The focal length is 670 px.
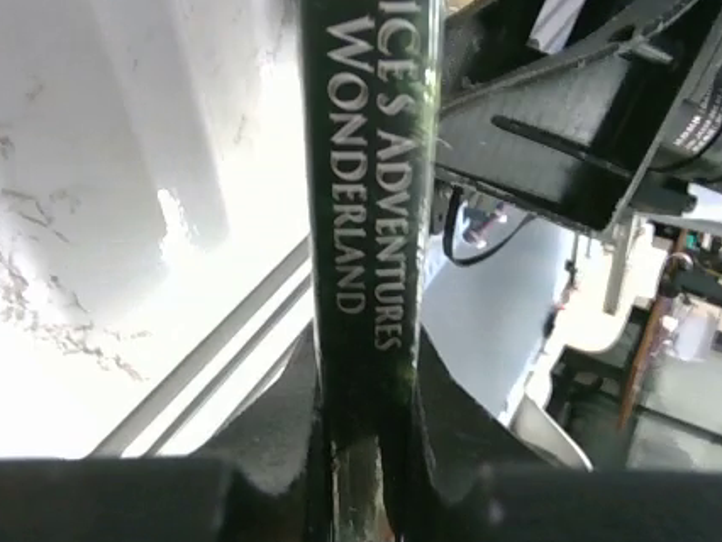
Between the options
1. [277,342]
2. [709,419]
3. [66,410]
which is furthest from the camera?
[709,419]

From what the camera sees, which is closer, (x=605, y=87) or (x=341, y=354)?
(x=341, y=354)

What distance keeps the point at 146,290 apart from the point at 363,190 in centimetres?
19.7

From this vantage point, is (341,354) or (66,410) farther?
(66,410)

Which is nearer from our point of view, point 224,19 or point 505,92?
point 505,92

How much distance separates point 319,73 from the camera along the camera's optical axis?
0.072 meters

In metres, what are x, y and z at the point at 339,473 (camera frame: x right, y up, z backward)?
(-0.003, -0.032, -0.105)

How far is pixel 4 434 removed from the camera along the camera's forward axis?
0.729ft

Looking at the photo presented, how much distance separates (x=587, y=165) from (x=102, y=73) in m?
0.162

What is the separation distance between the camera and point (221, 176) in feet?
0.900

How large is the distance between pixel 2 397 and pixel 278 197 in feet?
0.474

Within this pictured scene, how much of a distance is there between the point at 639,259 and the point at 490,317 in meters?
0.911

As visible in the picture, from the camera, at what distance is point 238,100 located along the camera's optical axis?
268 millimetres

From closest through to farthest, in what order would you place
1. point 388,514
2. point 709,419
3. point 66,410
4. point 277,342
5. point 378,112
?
point 378,112, point 388,514, point 66,410, point 277,342, point 709,419

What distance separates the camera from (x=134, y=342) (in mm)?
261

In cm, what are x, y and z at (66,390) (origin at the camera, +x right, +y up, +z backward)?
(-10.4, -4.2, -23.9)

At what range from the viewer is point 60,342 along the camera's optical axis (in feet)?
0.755

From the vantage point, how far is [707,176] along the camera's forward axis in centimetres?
27.3

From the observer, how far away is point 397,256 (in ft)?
0.282

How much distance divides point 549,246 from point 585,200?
62.1 centimetres

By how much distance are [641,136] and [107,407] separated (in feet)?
0.713

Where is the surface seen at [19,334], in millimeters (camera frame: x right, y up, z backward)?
(-109, -20, -215)

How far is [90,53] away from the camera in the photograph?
0.672ft
